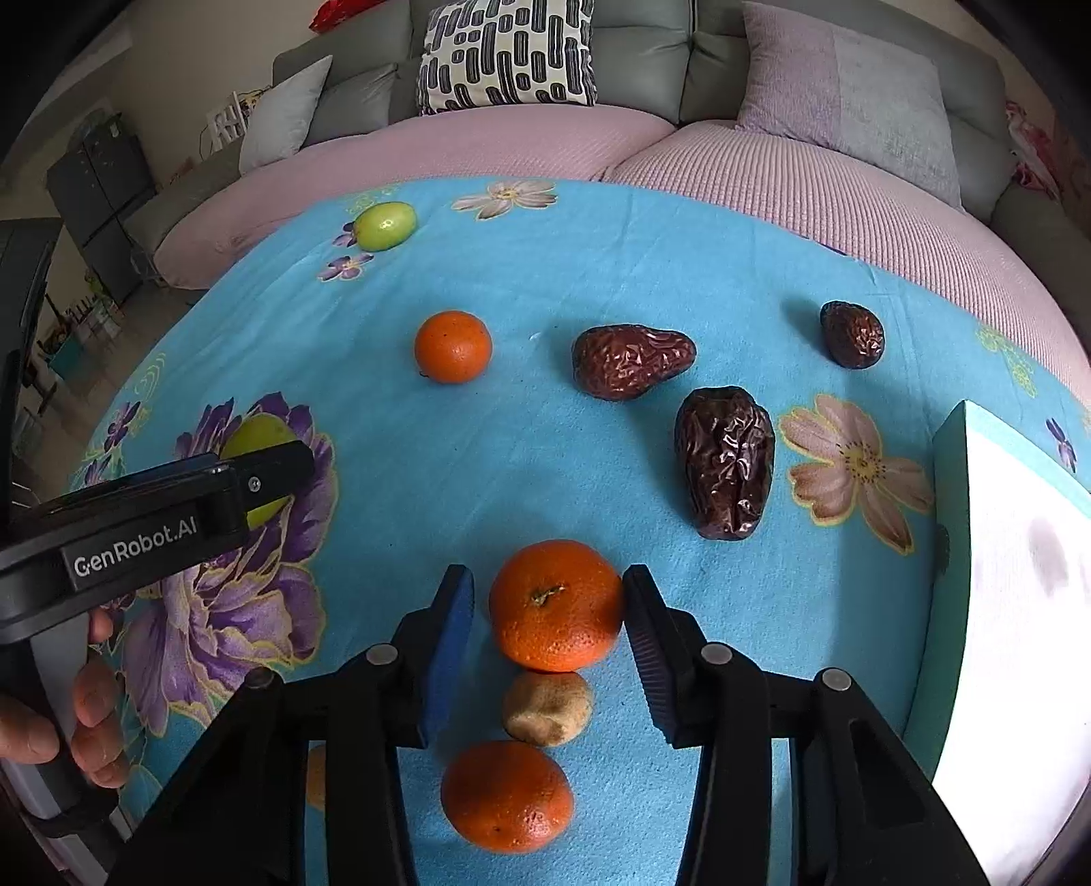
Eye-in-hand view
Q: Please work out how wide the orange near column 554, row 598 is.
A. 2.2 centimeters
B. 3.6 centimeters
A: B
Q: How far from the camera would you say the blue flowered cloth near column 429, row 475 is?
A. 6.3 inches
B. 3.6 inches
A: A
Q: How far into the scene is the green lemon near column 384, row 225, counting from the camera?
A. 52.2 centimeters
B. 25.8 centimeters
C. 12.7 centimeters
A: B
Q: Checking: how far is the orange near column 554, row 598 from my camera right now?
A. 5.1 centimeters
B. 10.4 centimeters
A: B
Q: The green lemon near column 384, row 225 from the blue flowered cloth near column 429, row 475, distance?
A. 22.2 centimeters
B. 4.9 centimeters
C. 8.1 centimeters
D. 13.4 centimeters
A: A
